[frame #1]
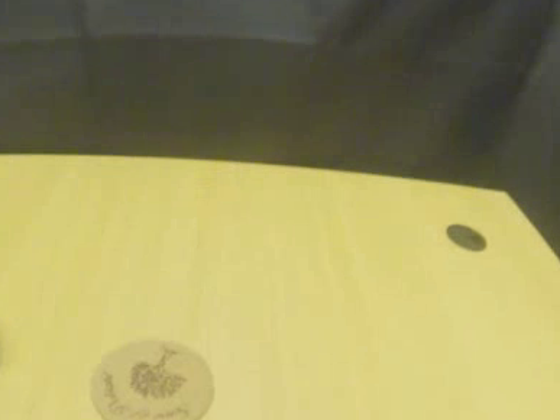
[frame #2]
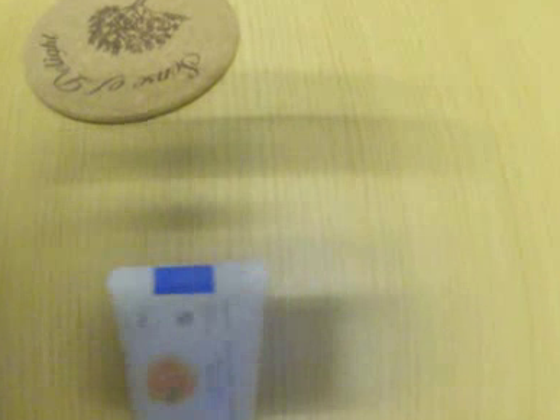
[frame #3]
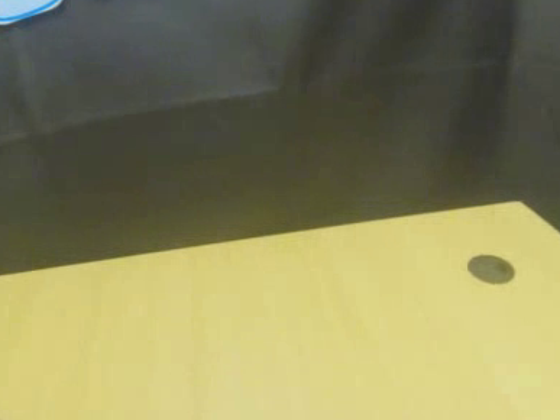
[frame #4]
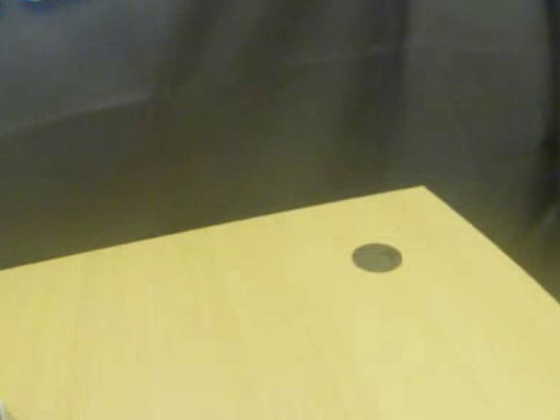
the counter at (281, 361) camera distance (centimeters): 37.0
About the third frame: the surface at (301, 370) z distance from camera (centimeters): 36.8
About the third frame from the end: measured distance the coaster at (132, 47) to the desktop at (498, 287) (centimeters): 17.5
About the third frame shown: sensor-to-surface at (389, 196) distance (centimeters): 63.1
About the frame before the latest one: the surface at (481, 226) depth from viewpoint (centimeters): 58.9
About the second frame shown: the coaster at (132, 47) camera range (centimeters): 17.4
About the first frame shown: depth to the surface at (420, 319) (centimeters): 42.2
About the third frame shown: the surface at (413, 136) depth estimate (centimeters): 59.4
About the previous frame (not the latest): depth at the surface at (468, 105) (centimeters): 58.2
